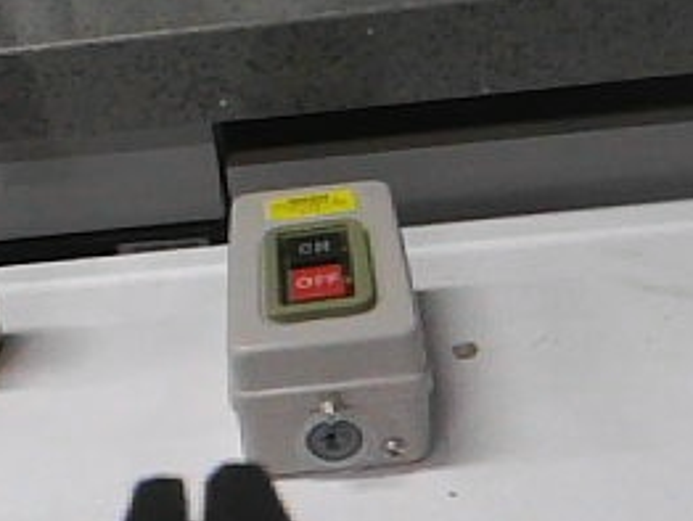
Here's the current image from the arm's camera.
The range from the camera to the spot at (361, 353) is 37 cm.
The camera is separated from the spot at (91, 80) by 49 cm.
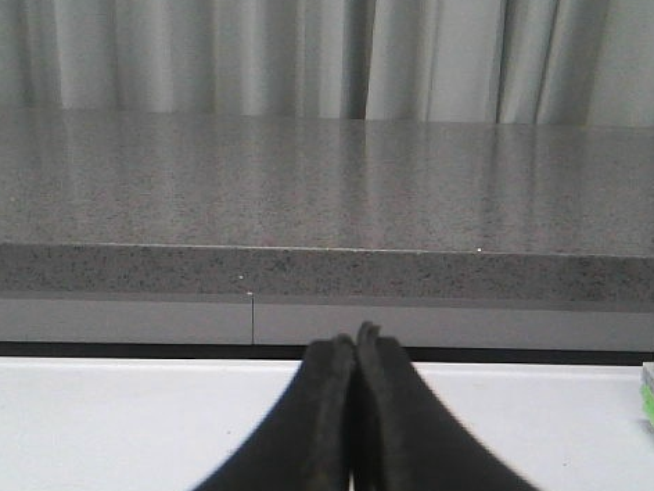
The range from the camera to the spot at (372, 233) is 55 cm.
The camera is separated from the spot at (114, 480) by 41 cm.
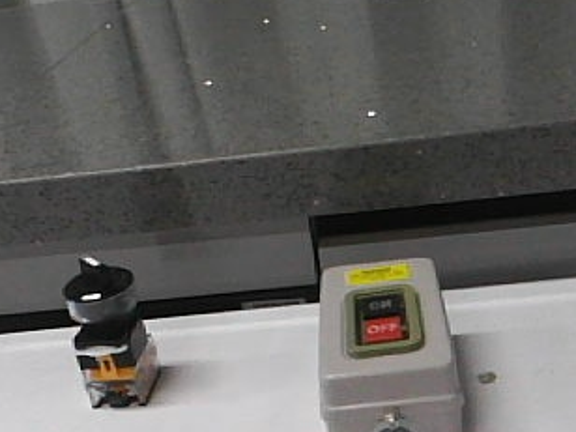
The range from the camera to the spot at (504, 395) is 42 cm.
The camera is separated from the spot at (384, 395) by 37 cm.
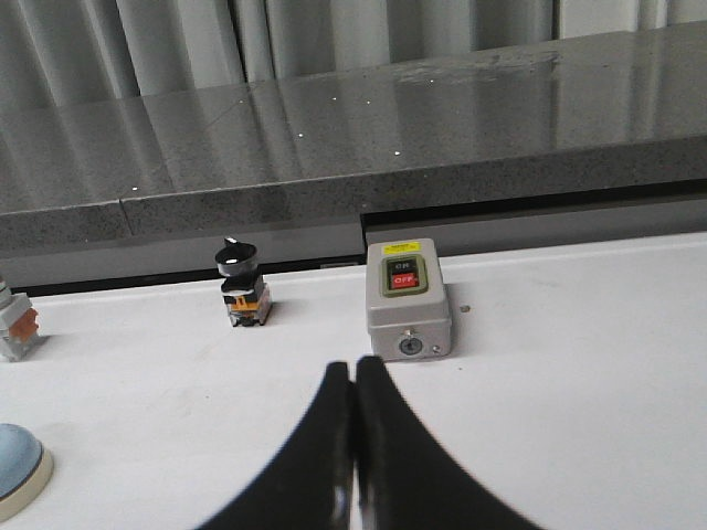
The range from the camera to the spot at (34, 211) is 52 cm.
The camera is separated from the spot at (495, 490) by 29 cm.
